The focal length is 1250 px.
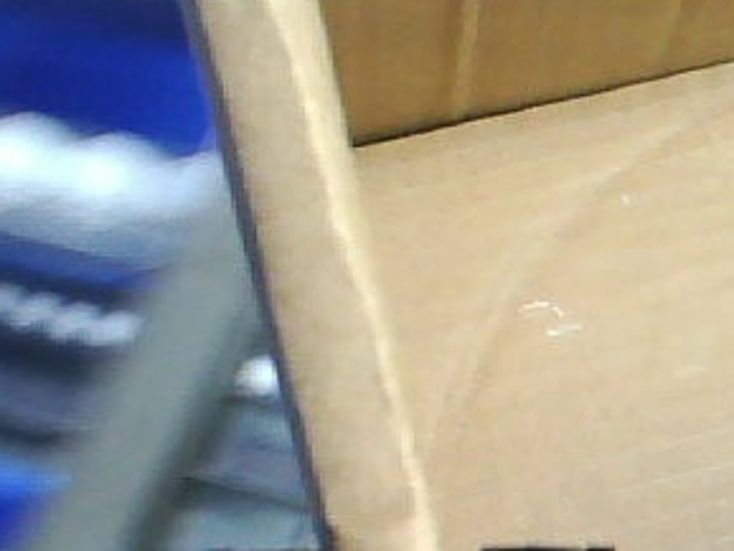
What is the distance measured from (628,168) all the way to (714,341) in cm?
5.2

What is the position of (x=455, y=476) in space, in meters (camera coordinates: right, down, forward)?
(0.021, 0.047, 0.296)

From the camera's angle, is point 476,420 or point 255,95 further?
point 476,420

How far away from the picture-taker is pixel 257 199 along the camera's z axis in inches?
4.02

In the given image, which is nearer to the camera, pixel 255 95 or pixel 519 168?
pixel 255 95

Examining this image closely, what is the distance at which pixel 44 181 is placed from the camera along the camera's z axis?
45.7cm

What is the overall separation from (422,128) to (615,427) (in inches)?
3.73

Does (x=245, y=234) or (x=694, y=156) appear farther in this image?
(x=694, y=156)

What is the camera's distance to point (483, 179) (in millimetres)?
328

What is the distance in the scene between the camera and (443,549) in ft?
0.938

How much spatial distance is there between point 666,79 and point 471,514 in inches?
5.26

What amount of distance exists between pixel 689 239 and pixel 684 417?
1.91 inches

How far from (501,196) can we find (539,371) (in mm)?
49

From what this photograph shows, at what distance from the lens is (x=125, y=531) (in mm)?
382

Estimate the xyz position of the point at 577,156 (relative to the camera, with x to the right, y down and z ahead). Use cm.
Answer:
(5.6, -3.2, 33.1)

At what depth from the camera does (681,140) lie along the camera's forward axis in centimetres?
33.3

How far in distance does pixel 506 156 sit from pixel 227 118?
0.763 ft

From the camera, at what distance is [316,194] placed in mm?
104

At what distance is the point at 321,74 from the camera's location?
10.9cm

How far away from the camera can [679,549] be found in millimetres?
287

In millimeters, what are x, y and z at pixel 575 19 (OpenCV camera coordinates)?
(51, -64, 310)
